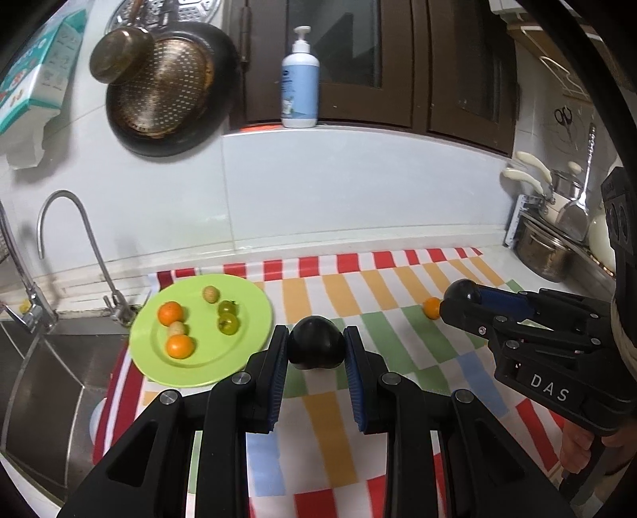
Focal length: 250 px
Estimate the real-world distance between point (x=164, y=209) and point (x=328, y=191). In cm, please. Reply in plain English.
Answer: Close to 28.6 cm.
depth of point (x=438, y=238)
In cm, please. Reply in plain English.
Answer: Somewhere near 49.5 cm.
Find the depth of point (x=328, y=191). In cm, please. Reply in plain English.
Answer: Roughly 40.4 cm from the viewpoint.
Can you estimate how far point (x=239, y=109) is from point (x=112, y=310), in cm? Reply in plain English.
Answer: About 40.2 cm apart.
Which object, point (x=154, y=149) or point (x=239, y=109), has more distance to the camera? Reply in plain English.
Answer: Point (x=239, y=109) is farther.
How far back from the lens is point (x=256, y=254), in cm? Reply in plain English.
Answer: 42.3 cm, roughly.
Camera-to-point (x=112, y=310) range, in cm? Reply in plain English.
Answer: Depth: 29.2 cm.
how far away is point (x=164, y=209) from the camera in this shot
In cm, please. Reply in plain English.
Answer: I'd estimate 35.0 cm.
